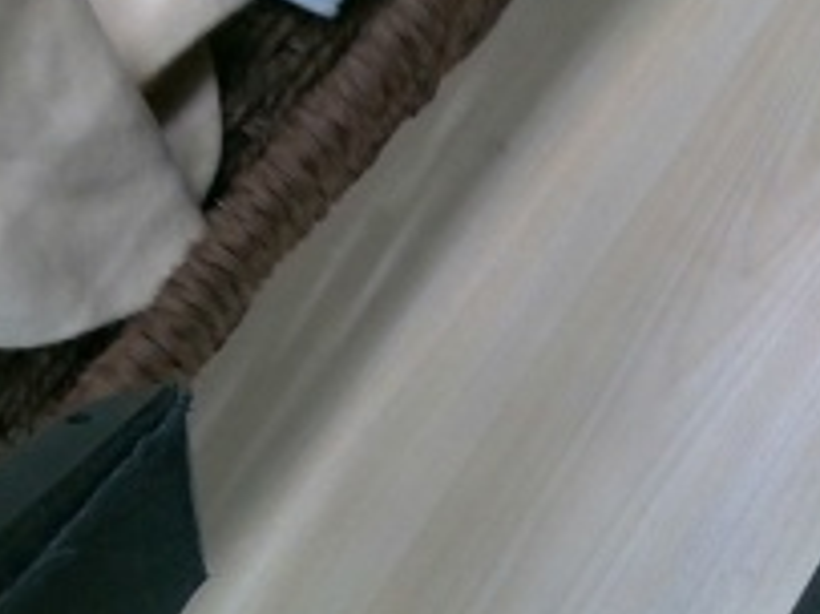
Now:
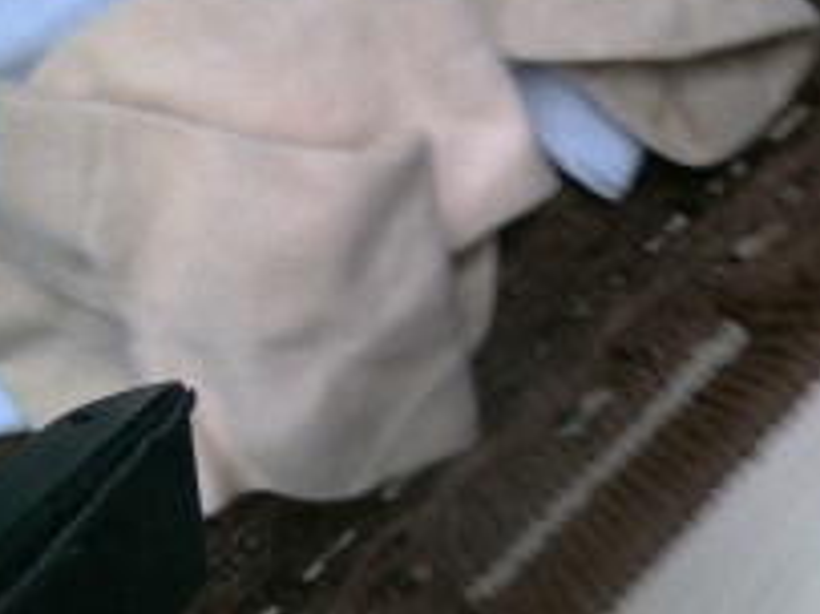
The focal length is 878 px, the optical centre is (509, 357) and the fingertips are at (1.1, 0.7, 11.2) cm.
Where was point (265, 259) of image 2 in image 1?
out of view
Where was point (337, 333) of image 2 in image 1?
out of view
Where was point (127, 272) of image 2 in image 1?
out of view
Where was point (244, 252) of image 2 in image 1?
out of view
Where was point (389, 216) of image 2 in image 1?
[18, 12]
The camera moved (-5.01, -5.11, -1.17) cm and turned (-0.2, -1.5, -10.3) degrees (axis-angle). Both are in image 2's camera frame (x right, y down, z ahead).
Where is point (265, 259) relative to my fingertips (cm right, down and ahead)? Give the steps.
Match in image 1: out of view, so can't triangulate
Depth ≈ 17.5 cm
Right of the camera = (x - centre x) × depth / focal length = (265 - 509) × 17.5 / 878 = -4.9 cm
Down from the camera = (y - centre y) × depth / focal length = (259 - 357) × 17.5 / 878 = -2.0 cm
From the fingertips = (right, down, depth) - fingertips = (-4.9, -2.0, 17.5) - (1.1, 0.7, 11.2) = (-6.0, -2.7, 6.3) cm
Would the fingertips close on that exact spot? no
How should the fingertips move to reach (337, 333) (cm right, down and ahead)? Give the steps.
Match in image 1: out of view, so can't triangulate
Depth ≈ 18.4 cm
Right of the camera = (x - centre x) × depth / focal length = (337 - 509) × 18.4 / 878 = -3.6 cm
Down from the camera = (y - centre y) × depth / focal length = (333 - 357) × 18.4 / 878 = -0.5 cm
From the fingertips = (right, down, depth) - fingertips = (-3.6, -0.5, 18.4) - (1.1, 0.7, 11.2) = (-4.7, -1.2, 7.2) cm
Would the fingertips close on that exact spot? no
